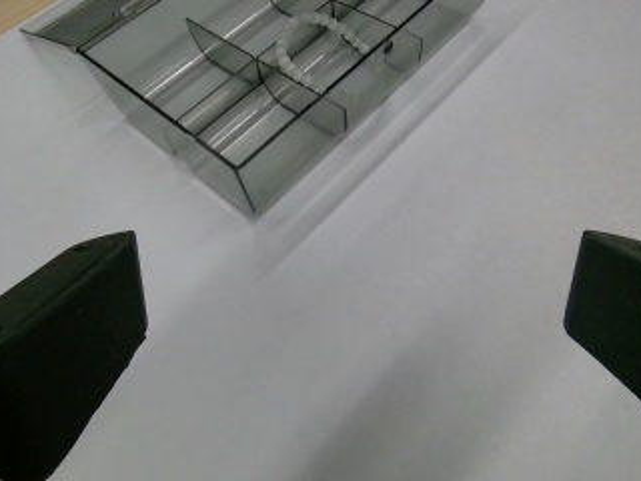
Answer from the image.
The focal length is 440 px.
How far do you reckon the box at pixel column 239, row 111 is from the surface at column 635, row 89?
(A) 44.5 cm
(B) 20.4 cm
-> B
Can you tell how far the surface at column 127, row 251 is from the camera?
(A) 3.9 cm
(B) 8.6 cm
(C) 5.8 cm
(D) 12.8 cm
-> B
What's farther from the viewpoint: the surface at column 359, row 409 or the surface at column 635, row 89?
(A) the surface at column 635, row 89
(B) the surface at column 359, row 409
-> A
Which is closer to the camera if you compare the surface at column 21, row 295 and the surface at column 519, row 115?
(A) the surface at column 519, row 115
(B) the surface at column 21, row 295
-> B
